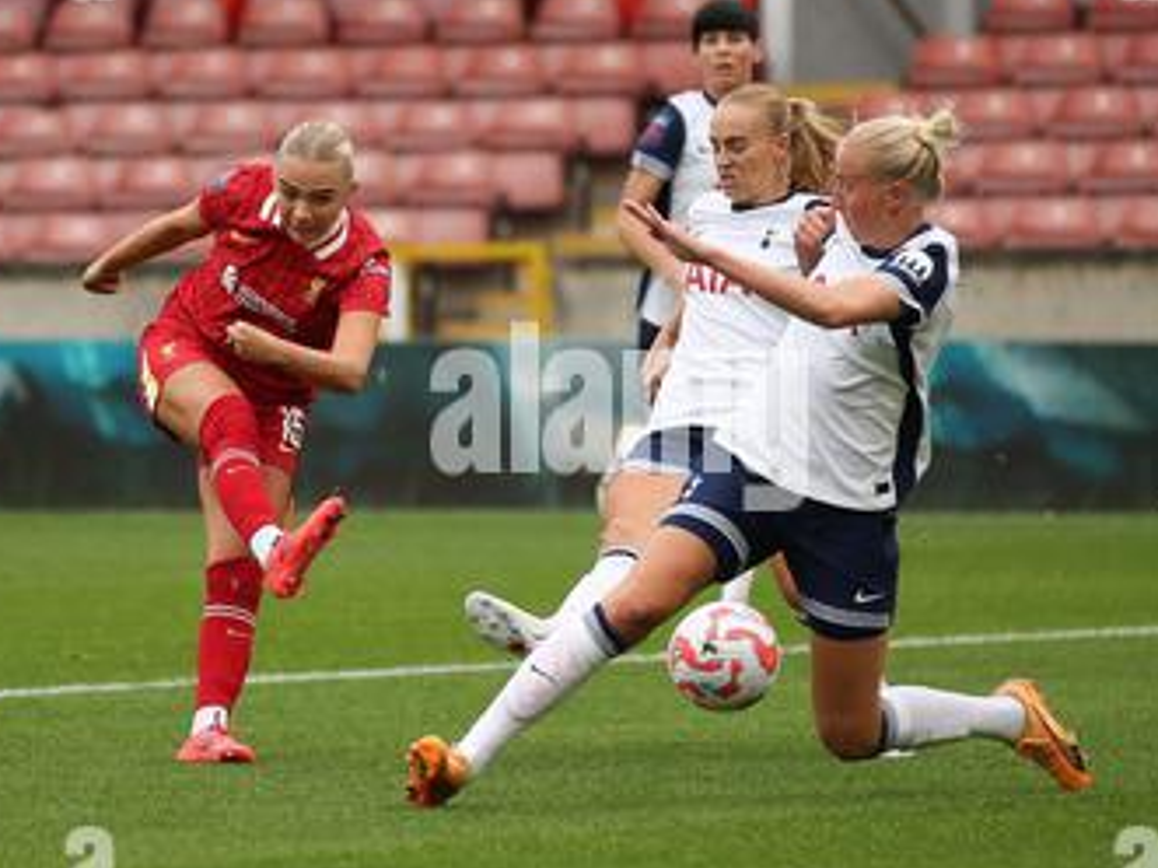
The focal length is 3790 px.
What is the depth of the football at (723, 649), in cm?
950.8
